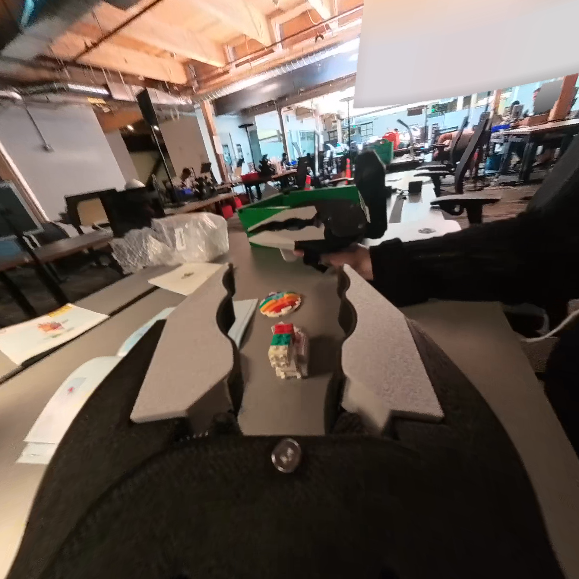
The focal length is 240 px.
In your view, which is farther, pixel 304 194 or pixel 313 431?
pixel 304 194

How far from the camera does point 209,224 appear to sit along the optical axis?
1.922 feet

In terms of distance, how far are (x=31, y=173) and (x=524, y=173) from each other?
29.575ft

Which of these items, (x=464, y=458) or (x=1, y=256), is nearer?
(x=464, y=458)

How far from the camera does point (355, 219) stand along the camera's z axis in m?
0.335

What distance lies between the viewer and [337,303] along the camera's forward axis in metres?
0.354

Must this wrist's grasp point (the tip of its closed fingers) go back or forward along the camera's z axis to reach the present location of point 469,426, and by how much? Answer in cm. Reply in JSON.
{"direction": "back", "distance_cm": 9.3}

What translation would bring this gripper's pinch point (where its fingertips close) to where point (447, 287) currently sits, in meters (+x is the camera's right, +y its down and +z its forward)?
(0.206, 0.012, 0.165)

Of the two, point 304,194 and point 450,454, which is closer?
point 450,454

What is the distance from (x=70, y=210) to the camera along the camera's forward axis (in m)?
2.072

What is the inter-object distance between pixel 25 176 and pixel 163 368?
24.710ft

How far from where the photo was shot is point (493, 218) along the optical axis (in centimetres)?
288.5

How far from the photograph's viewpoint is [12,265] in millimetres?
1613

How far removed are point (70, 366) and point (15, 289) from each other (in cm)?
235.1

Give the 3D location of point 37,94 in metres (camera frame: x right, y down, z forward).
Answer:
(-4.322, -3.348, 4.172)

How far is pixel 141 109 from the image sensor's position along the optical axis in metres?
2.741

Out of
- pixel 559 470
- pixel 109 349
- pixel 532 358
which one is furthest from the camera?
pixel 109 349

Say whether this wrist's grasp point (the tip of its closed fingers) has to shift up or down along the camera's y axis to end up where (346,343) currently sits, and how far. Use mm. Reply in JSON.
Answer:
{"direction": "down", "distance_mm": 33}

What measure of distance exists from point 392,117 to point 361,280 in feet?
20.599

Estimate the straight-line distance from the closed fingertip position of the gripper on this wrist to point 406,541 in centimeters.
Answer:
12.7

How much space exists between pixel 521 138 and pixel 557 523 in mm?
4953

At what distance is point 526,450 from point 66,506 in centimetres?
23.8

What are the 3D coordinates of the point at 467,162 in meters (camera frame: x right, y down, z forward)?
(1.355, -0.966, 1.851)

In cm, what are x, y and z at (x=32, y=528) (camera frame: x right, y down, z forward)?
(-4.6, 4.3, 4.3)

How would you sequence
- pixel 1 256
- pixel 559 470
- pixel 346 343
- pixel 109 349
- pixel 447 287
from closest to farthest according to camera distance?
1. pixel 346 343
2. pixel 559 470
3. pixel 447 287
4. pixel 109 349
5. pixel 1 256

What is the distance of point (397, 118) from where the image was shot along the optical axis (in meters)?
4.630

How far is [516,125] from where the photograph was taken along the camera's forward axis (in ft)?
13.522
